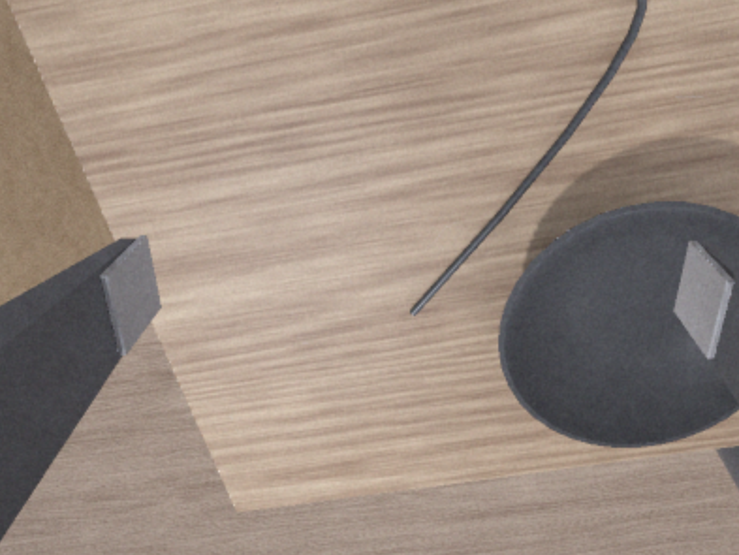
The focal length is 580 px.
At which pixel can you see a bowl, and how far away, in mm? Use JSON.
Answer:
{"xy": [621, 326], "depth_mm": 325}

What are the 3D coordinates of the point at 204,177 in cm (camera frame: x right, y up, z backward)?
(-8.5, 5.3, -30.8)

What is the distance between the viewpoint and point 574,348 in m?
0.336

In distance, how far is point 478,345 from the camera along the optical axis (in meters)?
0.346

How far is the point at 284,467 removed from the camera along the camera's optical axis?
408 millimetres

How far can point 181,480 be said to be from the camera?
132.4 cm

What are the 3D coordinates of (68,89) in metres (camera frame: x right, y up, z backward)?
(-0.145, 0.092, -0.291)

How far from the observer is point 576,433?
12.94 inches

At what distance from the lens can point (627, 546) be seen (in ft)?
4.338

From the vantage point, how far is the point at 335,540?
1382 millimetres

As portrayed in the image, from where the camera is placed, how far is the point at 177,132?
11.69 inches

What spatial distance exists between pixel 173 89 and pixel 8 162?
0.509 metres
